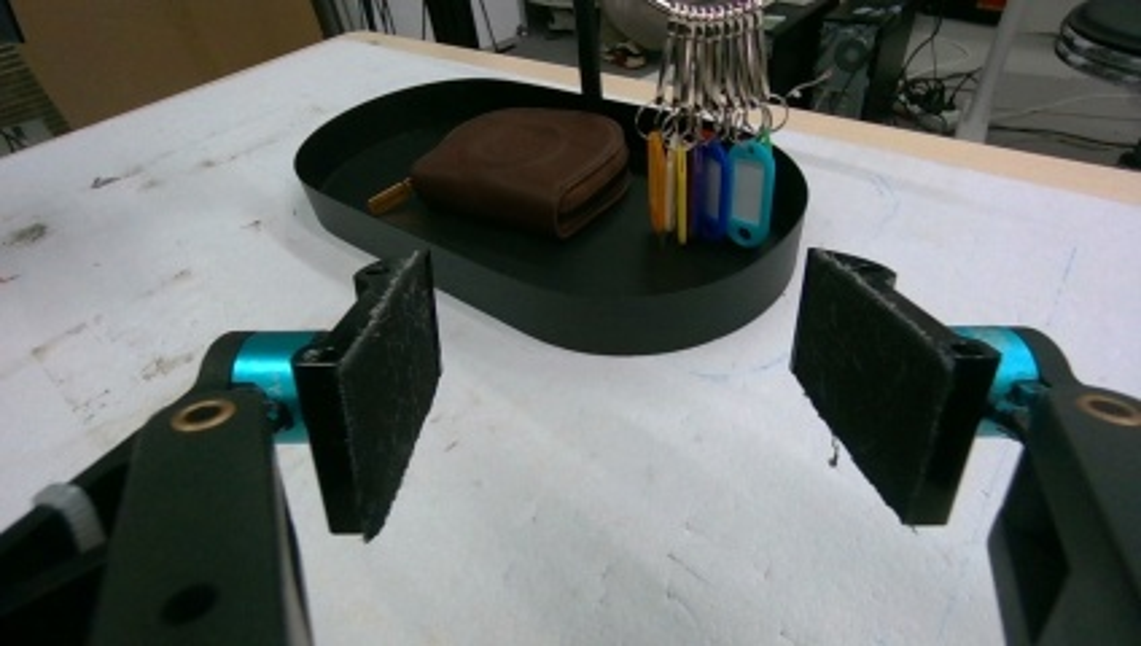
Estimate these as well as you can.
Is the width of the brown pouch at (x=526, y=168) small enough for fingers that open to 0.04 meters?
Answer:
Nope.
what's the camera-frame offset from the black tray at (x=682, y=297) to the brown pouch at (x=526, y=168) (left/right, up/down, forward/back)? Give it in metres.
Answer:
Left 0.061 meters, then up 0.068 meters, then forward 0.083 meters.
